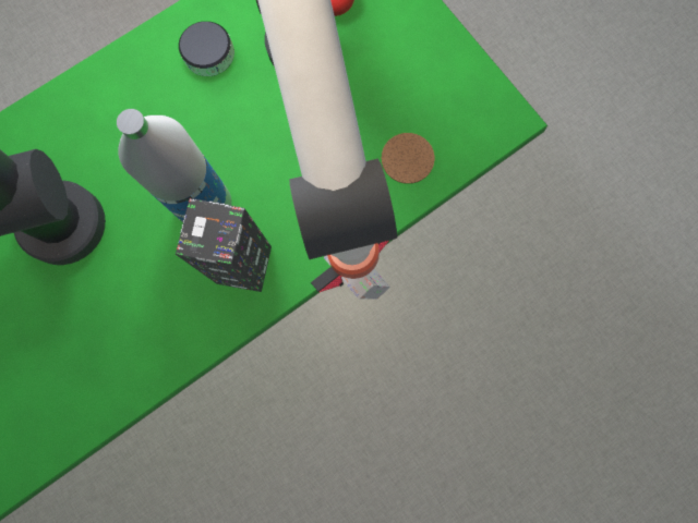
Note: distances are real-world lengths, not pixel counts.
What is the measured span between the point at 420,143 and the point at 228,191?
0.316 m

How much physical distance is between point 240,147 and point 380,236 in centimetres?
48.2

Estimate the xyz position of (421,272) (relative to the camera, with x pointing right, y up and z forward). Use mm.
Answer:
(213, -34, 1886)

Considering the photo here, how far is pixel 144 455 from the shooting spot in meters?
1.815

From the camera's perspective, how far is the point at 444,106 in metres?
1.059

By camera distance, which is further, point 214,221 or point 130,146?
point 214,221

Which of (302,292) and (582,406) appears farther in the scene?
(582,406)

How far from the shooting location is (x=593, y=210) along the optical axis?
190.0cm

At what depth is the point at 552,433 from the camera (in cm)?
177.2

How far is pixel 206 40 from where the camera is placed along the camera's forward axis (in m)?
1.064

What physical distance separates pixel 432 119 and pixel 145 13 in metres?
1.424

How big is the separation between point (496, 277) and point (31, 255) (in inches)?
49.56

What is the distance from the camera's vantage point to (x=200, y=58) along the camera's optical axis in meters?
1.058

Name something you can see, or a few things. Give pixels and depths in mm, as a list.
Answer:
- can (206, 48): 1061 mm
- bottle (167, 162): 792 mm
- box (224, 245): 810 mm
- coaster (408, 158): 1039 mm

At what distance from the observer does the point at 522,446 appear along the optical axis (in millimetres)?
1769

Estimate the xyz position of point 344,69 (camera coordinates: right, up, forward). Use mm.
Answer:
(-4, 185, 625)

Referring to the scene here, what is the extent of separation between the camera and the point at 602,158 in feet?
6.344
